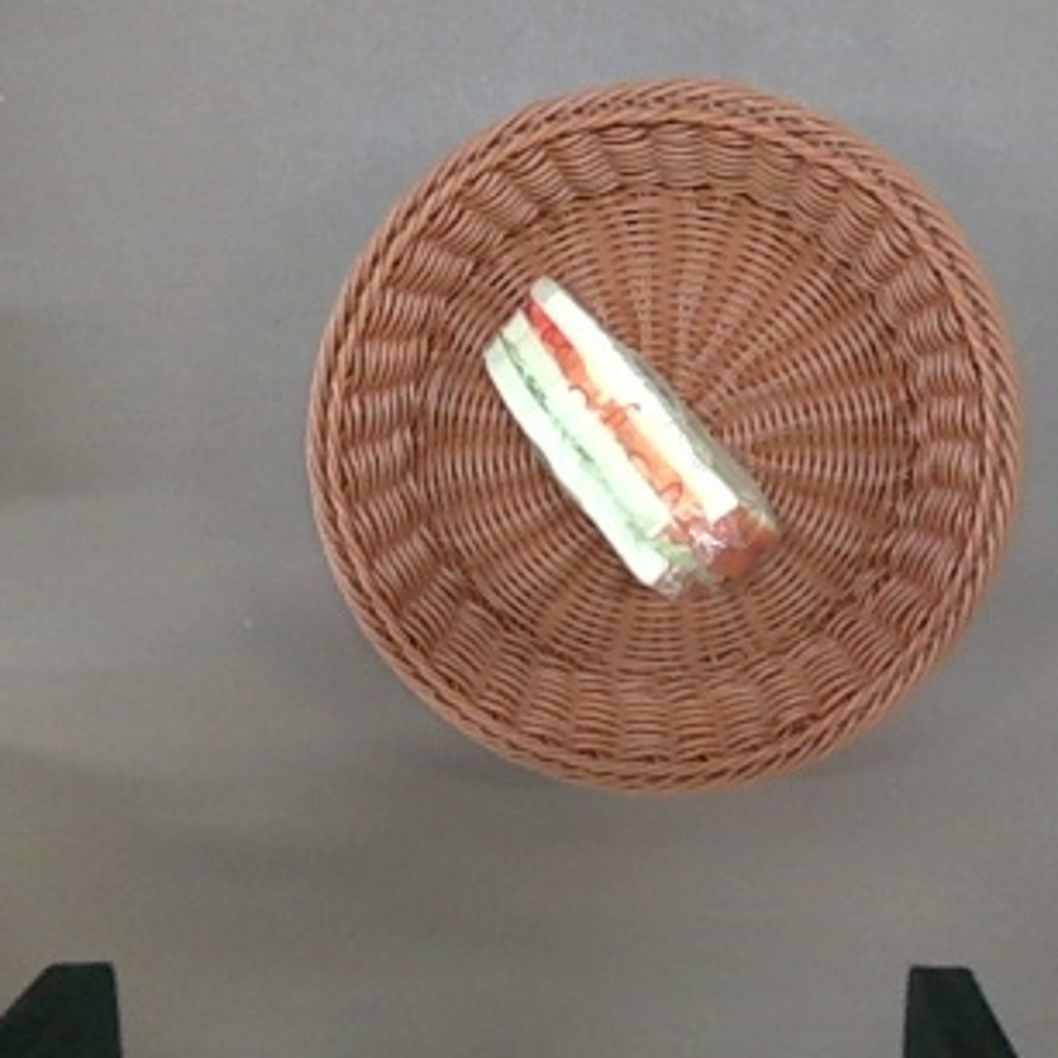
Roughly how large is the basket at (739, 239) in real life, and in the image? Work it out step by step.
True size ≈ 29.1 cm
Edges: (414, 690), (916, 188)
Apparent size = √((916 - 414)² + (690 - 188)²) = 710 px
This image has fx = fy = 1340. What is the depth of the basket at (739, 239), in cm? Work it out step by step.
Depth = focal length · true size / apparent size = 1340 · 29.1 / 710 = 54.9 cm
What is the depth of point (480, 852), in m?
0.644
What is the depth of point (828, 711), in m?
0.578
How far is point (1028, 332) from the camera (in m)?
0.593
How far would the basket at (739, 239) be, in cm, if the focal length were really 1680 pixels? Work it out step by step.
Depth = focal length · true size / apparent size = 1680 · 29.1 / 710 = 68.9 cm
